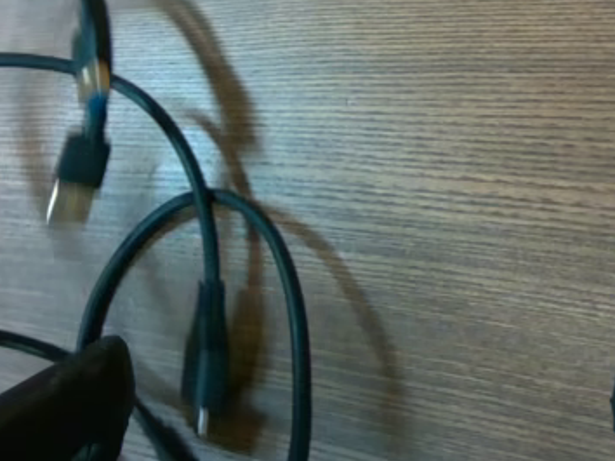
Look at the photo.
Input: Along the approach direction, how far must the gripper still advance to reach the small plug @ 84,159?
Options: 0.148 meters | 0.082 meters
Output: 0.148 meters
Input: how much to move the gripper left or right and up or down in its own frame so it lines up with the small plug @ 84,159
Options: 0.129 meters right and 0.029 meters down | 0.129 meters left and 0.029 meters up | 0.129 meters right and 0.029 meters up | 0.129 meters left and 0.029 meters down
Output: 0.129 meters left and 0.029 meters down
